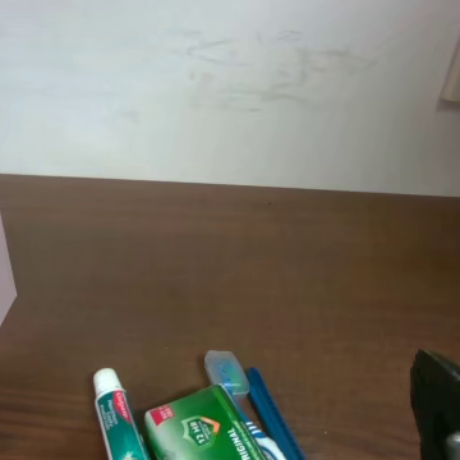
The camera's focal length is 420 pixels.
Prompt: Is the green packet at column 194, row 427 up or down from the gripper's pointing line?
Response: Down.

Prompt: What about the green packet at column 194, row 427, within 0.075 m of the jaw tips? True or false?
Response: False.

